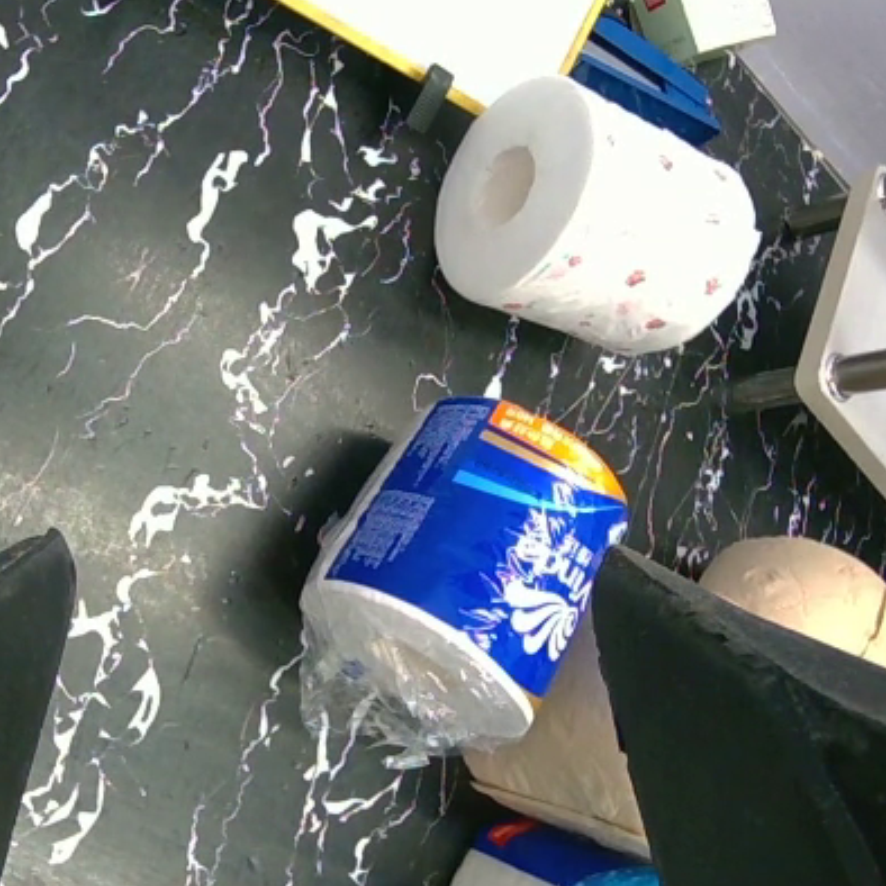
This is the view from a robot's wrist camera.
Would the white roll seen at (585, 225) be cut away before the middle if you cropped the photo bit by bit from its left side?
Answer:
no
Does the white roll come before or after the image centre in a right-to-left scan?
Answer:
before
